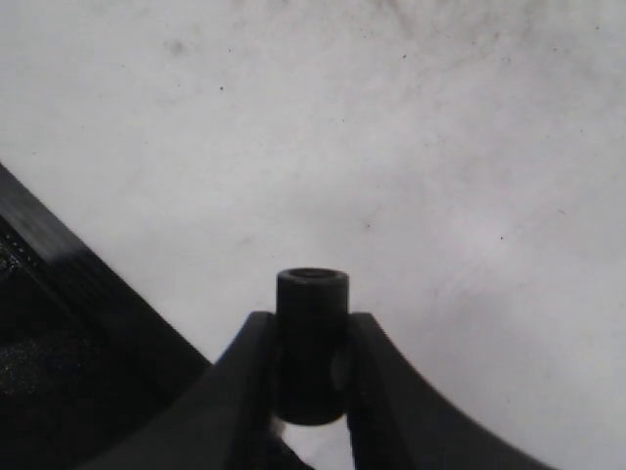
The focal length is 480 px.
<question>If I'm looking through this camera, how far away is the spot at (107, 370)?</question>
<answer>Roughly 12 inches</answer>
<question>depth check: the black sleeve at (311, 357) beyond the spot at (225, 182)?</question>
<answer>Nope</answer>
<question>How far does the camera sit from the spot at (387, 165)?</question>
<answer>Roughly 11 inches</answer>
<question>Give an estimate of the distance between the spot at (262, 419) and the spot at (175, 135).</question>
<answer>Roughly 9 inches</answer>
